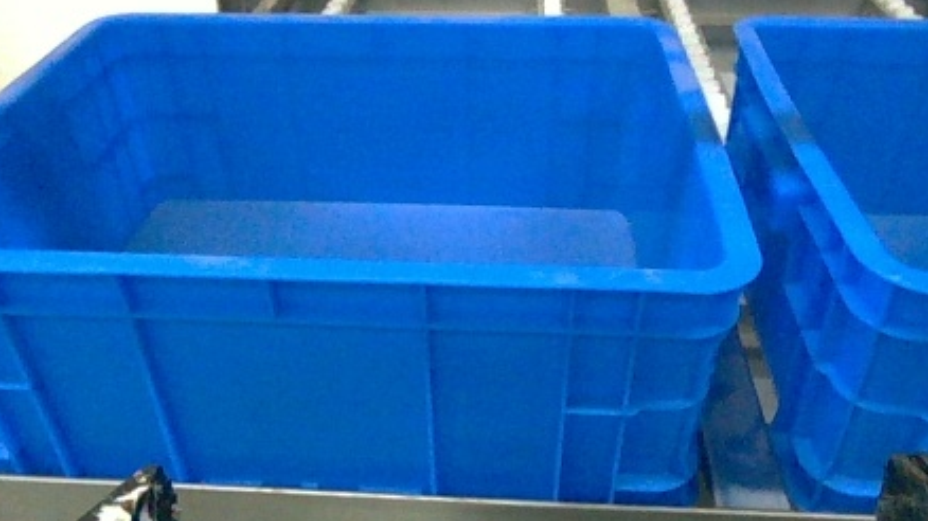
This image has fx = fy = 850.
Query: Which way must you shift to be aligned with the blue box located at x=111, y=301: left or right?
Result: Left
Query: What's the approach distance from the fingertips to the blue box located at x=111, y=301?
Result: Approximately 26.1 cm
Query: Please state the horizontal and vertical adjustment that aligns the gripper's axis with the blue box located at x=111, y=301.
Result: 16.6 cm left, 12.7 cm down
